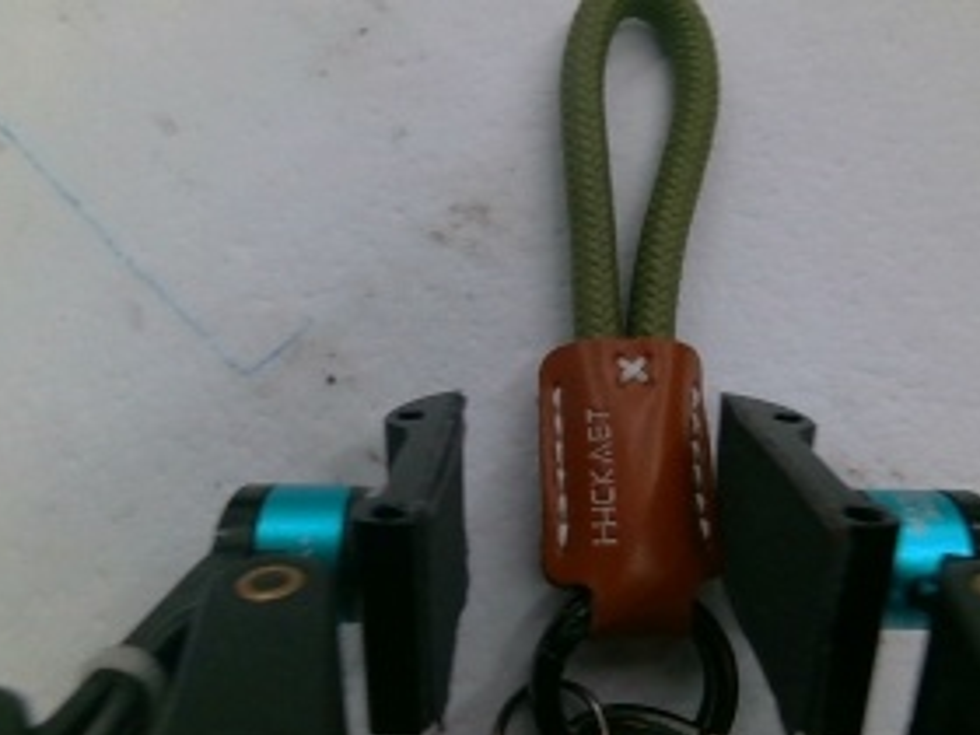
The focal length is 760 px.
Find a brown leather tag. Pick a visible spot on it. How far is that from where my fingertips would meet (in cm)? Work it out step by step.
Where the fingertips would meet: at (587, 462), depth ≈ 11.2 cm
Brown leather tag: at (624, 425), depth ≈ 10.0 cm
Forward = object depth - fingertip depth = 10.0 - 11.2 = -1.2 cm
Right of the fingertips ≈ 0.4 cm
Down from the fingertips ≈ -0.6 cm
Total distance = √(forward² + right² + down²) = √((-1.2)² + 0.4² + (-0.6)²) = 1.4 cm
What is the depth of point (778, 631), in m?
0.077
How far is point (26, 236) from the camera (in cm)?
11.8
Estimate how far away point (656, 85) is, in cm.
12.7
